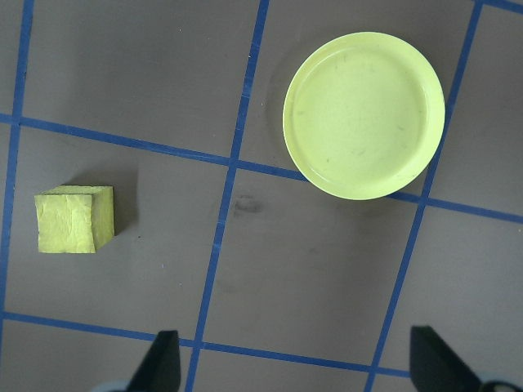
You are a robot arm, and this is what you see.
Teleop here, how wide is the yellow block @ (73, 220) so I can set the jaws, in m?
0.080

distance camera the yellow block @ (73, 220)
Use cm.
38.3

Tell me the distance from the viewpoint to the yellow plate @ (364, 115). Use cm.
43.5

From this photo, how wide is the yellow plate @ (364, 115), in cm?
18.5

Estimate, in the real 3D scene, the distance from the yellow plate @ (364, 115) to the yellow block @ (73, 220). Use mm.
334

